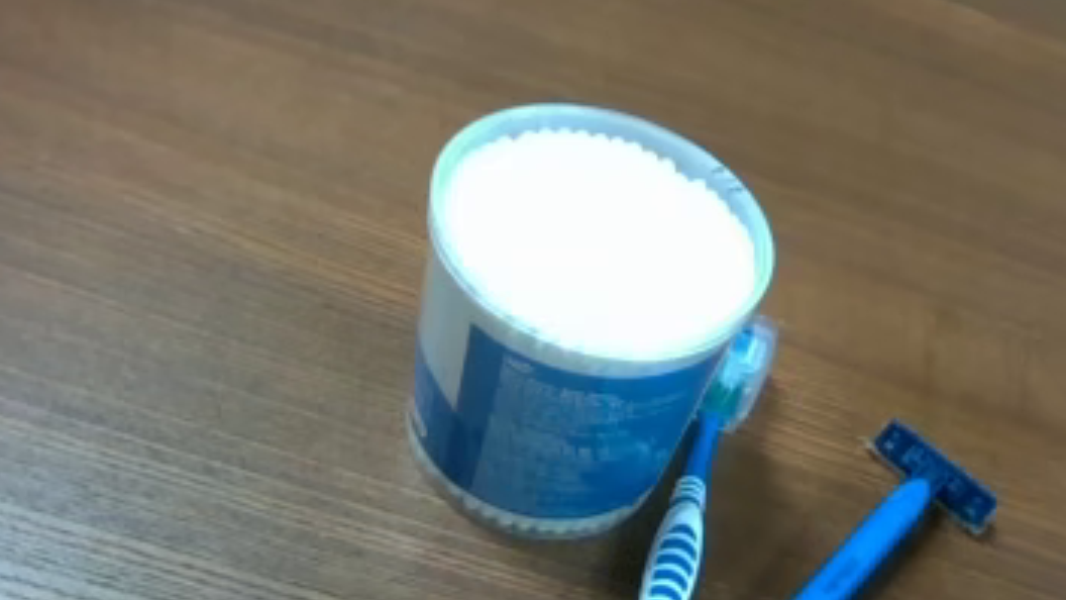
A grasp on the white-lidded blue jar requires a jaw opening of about 7 cm.
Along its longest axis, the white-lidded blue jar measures 11 cm.
